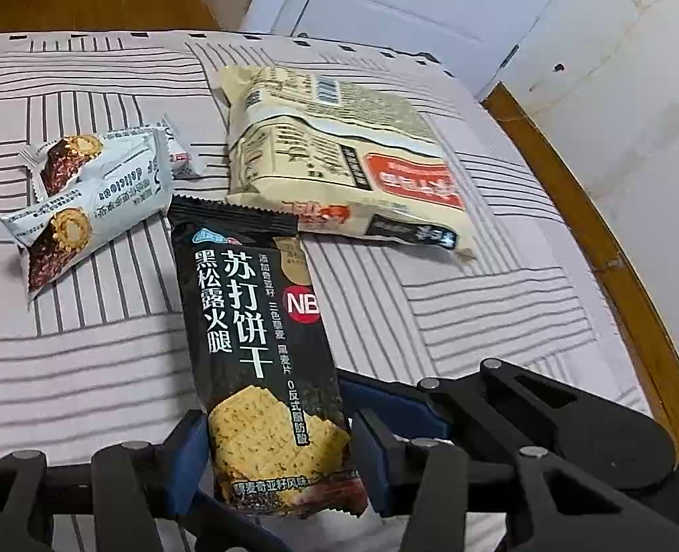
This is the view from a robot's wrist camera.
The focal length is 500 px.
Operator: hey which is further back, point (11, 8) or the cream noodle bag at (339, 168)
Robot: point (11, 8)
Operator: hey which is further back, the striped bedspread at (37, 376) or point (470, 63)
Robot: point (470, 63)
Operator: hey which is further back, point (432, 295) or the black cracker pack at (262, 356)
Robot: point (432, 295)
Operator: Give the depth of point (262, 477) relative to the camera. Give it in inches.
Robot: around 5.7in
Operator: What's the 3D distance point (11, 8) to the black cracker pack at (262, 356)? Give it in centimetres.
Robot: around 137.6cm
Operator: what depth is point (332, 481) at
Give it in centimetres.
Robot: around 15.4cm
